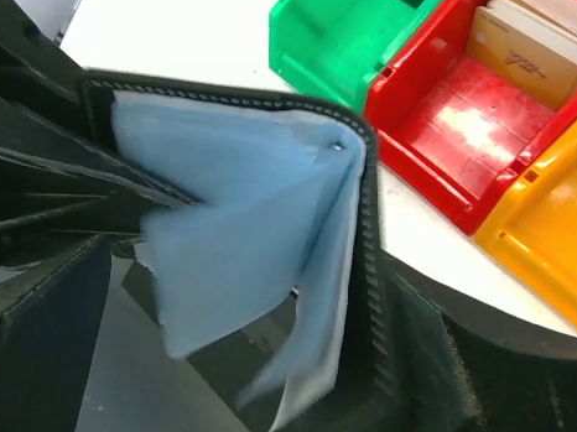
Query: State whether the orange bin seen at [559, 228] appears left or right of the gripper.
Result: Right
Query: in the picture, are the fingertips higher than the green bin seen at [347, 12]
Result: No
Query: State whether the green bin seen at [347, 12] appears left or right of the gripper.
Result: Right
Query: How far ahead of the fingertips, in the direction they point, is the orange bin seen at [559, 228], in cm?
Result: ~12.1cm
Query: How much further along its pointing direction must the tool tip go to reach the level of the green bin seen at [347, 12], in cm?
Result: ~34.6cm
